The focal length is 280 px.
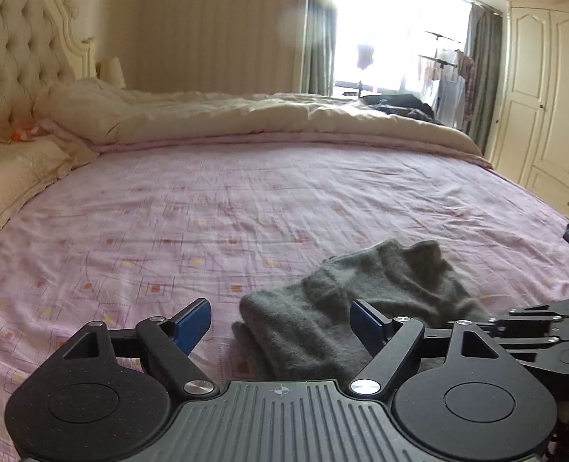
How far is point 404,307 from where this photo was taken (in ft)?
0.682

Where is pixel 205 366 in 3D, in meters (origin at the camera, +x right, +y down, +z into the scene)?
(-0.061, 0.104, 0.193)

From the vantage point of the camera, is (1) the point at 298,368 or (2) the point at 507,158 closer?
(1) the point at 298,368

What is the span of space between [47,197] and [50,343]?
1.423ft

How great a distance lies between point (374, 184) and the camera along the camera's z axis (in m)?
0.549

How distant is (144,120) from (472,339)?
2.915 feet

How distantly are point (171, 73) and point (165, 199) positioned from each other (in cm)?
224.8

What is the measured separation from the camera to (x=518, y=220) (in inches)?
18.66

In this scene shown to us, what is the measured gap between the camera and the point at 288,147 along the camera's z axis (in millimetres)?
769

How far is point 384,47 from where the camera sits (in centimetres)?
221.9

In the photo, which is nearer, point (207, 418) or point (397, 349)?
point (207, 418)

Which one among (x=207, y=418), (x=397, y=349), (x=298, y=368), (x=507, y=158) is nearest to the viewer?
(x=207, y=418)

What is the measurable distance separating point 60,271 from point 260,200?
0.311 meters

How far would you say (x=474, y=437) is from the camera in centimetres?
3.7

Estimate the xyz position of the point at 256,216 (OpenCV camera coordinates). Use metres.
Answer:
(-0.040, -0.021, 0.400)

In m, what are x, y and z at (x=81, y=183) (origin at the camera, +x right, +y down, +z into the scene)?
(-0.452, -0.111, 0.507)

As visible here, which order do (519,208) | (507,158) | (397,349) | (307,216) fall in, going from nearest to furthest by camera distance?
(397,349) < (307,216) < (519,208) < (507,158)

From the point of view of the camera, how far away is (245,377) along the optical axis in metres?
0.188

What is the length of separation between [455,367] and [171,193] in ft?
1.545

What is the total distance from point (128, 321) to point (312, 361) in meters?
0.166

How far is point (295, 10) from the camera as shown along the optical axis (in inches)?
68.34

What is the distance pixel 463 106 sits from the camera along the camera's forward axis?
1914mm
